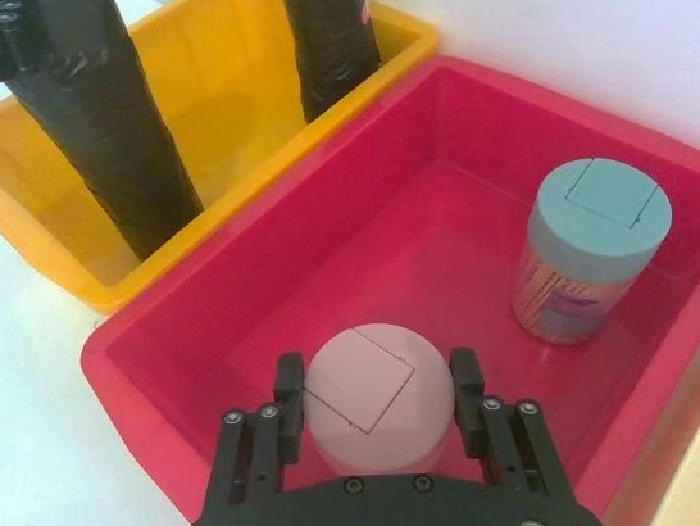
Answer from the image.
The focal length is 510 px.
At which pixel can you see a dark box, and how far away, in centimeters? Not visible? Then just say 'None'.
None

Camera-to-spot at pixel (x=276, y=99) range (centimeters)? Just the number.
38.0

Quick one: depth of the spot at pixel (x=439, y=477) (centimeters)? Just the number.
11.3

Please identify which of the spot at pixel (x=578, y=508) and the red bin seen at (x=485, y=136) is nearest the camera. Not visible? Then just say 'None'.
spot at pixel (x=578, y=508)

